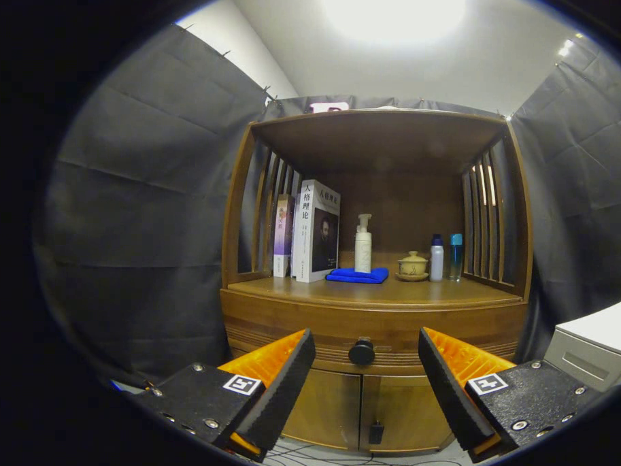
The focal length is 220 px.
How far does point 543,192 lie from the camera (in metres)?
0.693

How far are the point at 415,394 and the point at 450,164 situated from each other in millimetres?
647

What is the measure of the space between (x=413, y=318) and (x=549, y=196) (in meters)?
1.242

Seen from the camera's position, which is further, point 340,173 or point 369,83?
point 369,83

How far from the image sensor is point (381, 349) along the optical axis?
0.279 m

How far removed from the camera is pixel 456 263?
487 millimetres

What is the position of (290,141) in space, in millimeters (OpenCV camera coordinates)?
(-62, -257, 514)

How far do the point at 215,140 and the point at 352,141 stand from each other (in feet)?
3.074

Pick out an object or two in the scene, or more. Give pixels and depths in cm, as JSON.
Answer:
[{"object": "cabinet", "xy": [374, 310], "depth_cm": 29.4}]

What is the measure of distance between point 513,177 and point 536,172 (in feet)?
3.545

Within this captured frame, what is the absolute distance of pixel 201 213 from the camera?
3.258ft

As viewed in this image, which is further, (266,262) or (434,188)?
(434,188)

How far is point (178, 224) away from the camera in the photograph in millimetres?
882

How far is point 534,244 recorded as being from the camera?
69.9 centimetres

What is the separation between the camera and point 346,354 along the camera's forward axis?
0.968 feet

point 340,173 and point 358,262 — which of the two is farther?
point 340,173

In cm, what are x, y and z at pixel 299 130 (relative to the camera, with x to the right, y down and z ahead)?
(-3.8, -26.3, 45.6)

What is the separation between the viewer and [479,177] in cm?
42.4
